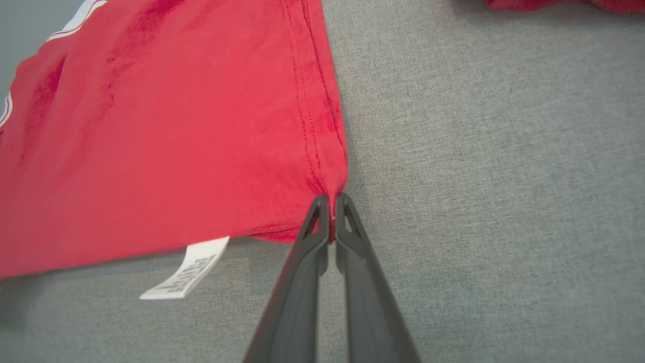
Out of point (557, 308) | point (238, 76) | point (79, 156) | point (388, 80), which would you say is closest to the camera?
point (557, 308)

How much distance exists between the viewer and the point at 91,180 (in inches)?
7.85

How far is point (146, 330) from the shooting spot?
170mm

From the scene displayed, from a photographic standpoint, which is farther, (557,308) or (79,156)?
(79,156)

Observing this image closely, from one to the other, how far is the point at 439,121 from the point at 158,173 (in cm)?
20.0

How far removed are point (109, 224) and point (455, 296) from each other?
242mm

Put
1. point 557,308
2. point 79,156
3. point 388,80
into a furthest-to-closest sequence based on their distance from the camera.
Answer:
point 79,156 → point 388,80 → point 557,308

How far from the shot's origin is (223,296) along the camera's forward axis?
160mm

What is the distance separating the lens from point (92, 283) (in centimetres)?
18.7

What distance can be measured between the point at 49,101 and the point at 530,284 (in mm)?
425

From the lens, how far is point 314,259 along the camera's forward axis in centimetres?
7.3

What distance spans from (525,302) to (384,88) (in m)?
0.14

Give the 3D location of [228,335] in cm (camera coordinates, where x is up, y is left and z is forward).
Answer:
(-9.7, 5.9, 15.5)

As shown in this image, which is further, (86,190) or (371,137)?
(86,190)

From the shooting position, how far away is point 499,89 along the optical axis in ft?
0.49

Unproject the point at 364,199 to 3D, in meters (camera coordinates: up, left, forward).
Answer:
(-0.011, -0.025, 0.152)

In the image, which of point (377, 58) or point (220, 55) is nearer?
point (377, 58)

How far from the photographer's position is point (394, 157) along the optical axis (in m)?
0.15

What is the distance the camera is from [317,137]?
14.9 centimetres

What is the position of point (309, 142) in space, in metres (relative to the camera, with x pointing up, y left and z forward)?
(0.024, 0.008, 0.154)

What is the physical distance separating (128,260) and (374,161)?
0.632 ft

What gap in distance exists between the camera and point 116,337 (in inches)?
6.89

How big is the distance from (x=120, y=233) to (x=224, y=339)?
0.364ft
